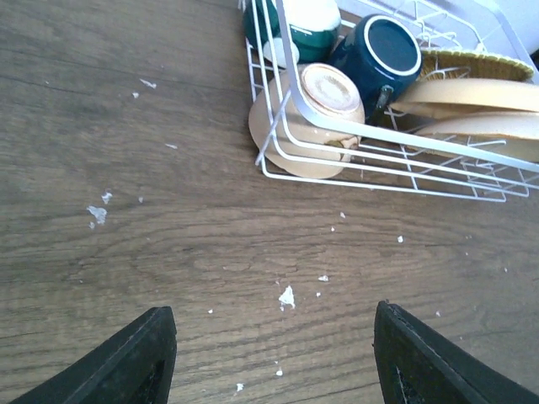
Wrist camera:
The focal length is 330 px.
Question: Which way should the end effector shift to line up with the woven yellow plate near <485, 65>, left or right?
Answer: right

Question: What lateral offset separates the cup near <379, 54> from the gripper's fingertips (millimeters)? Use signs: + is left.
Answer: -102

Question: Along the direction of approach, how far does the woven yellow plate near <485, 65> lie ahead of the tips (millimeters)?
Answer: 308

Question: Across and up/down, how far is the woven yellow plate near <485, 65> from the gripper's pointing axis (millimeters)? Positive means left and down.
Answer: (-227, -60)

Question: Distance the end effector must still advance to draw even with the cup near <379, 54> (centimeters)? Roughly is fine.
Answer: 28

